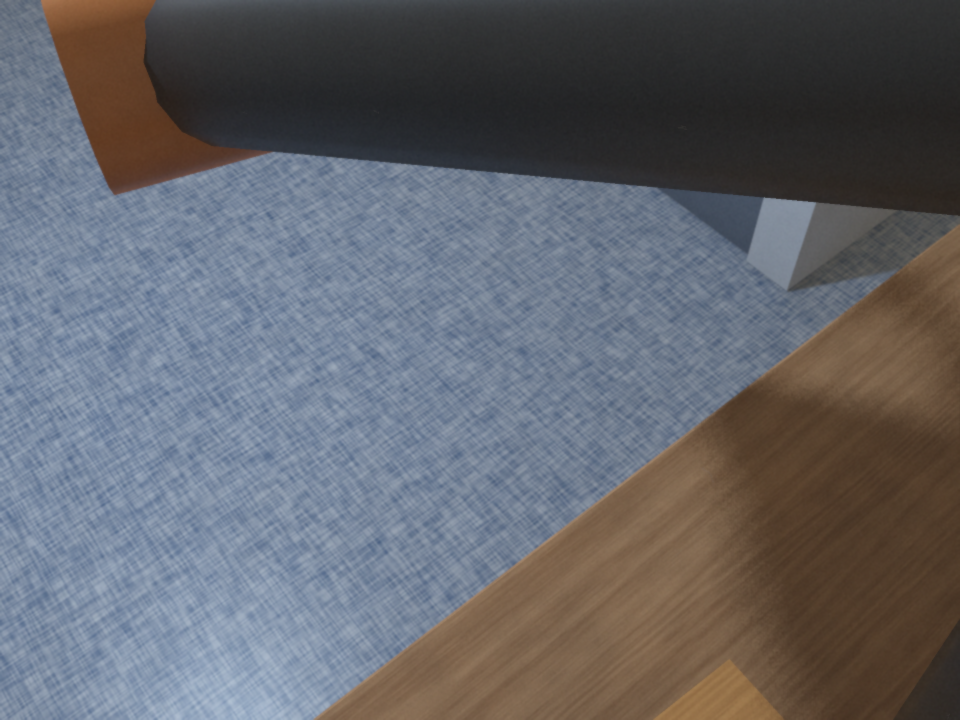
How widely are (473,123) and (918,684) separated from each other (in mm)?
187

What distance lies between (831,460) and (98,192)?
1.61 metres

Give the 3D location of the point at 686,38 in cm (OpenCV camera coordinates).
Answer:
(3.4, -5.3, 17.0)

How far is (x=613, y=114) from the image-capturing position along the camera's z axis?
191mm

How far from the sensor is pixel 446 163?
0.26m

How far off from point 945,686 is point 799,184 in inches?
5.31

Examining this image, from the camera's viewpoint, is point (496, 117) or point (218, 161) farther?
point (218, 161)

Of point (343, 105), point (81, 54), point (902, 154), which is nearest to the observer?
point (902, 154)

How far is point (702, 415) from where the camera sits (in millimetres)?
1540

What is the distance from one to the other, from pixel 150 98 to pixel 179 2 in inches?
1.41

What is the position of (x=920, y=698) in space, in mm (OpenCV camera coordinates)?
(111, 85, 257)

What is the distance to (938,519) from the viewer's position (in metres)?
0.54

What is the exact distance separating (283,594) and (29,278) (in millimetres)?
762

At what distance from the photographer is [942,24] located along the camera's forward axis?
0.14 m

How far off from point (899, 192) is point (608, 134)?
0.186 ft

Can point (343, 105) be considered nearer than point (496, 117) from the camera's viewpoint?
No

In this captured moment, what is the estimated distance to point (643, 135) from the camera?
0.624ft

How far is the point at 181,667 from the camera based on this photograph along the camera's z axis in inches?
51.77

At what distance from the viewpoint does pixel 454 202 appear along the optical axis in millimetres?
1828

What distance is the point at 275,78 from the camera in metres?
0.28

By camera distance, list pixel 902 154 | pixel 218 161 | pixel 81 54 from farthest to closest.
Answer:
pixel 218 161 > pixel 81 54 > pixel 902 154

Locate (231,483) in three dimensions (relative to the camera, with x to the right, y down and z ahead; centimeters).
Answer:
(-35.9, 17.8, 148.1)
